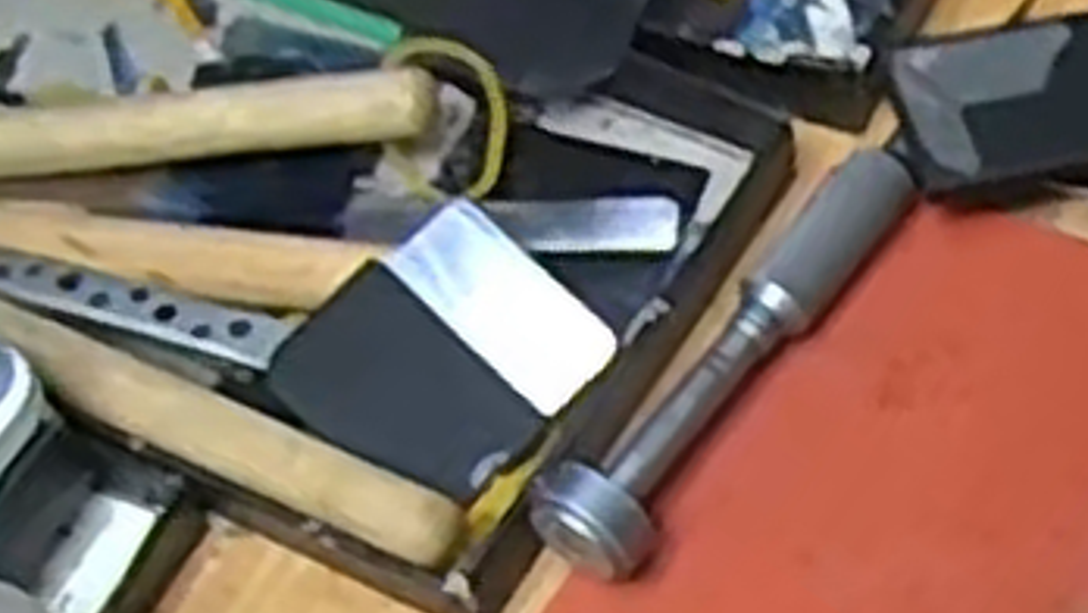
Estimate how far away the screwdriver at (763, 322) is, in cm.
29.8
